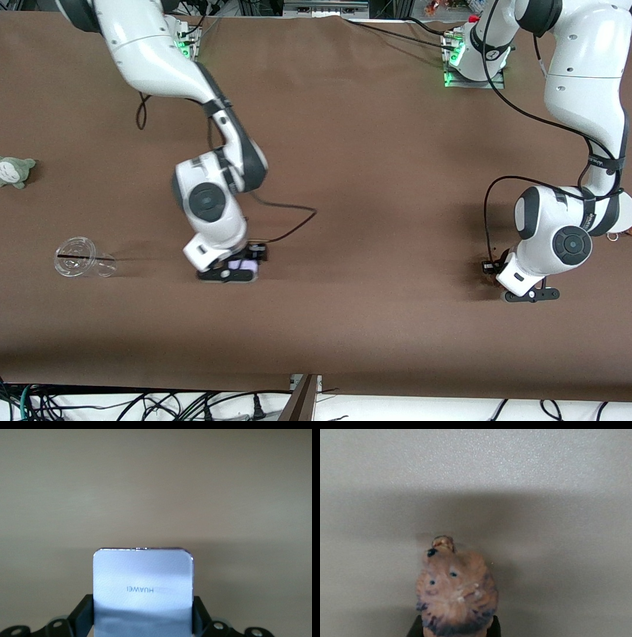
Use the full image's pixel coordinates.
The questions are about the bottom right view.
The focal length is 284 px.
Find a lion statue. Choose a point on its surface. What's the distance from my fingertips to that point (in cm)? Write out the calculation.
Where the fingertips would meet: at (455, 632), depth ≈ 16.4 cm
Lion statue: at (455, 603), depth ≈ 10.2 cm
Forward = object depth - fingertip depth = 10.2 - 16.4 = -6.2 cm
Right of the fingertips ≈ 0.4 cm
Down from the fingertips ≈ -3.4 cm
Straight-line distance = √(forward² + right² + down²) = √((-6.2)² + 0.4² + (-3.4)²) = 7.1 cm
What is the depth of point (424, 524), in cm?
16.8
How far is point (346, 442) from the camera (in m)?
0.163
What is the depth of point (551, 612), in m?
0.173
